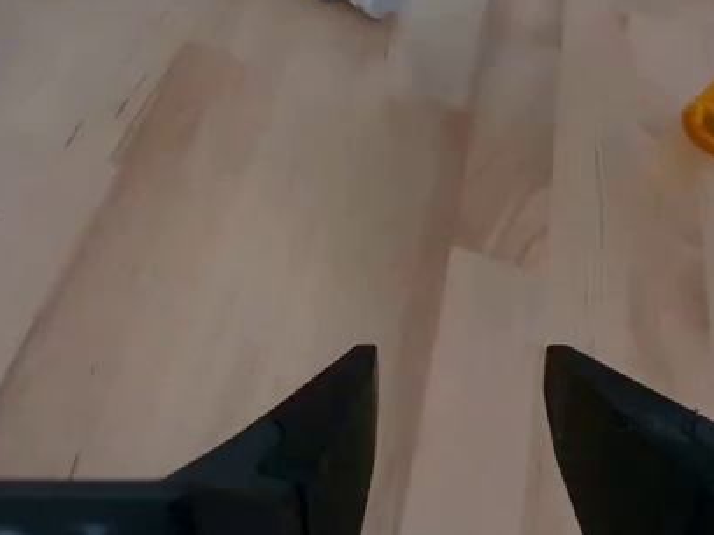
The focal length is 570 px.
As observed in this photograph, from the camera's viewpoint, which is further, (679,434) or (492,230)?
(492,230)

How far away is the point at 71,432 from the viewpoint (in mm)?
190

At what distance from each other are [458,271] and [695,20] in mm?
292

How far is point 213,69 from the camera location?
10.31 inches

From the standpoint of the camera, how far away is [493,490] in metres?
0.211

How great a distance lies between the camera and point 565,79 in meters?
0.317

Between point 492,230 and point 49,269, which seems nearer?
point 49,269

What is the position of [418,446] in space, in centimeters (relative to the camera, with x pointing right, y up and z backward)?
(2.3, -6.7, -21.2)

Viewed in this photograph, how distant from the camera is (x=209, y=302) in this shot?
0.713 feet

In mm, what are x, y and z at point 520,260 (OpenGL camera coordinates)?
(76, 3, -257)

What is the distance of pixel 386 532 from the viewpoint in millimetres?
197

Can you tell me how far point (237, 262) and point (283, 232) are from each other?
0.022m

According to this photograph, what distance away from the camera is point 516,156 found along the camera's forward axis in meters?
0.283

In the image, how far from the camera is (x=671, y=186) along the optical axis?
0.302 m

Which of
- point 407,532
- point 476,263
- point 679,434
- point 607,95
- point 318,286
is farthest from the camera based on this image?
point 607,95

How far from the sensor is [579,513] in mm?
86

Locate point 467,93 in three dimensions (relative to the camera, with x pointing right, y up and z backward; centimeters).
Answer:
(5.8, 9.1, -29.3)

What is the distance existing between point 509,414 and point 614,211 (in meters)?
0.130

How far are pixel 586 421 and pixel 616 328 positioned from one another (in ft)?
0.630

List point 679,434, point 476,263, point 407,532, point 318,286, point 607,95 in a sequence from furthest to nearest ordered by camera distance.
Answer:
point 607,95
point 476,263
point 318,286
point 407,532
point 679,434

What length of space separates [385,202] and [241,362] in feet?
0.307

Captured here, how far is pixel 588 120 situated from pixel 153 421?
26.3cm

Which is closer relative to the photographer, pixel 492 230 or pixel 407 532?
pixel 407 532
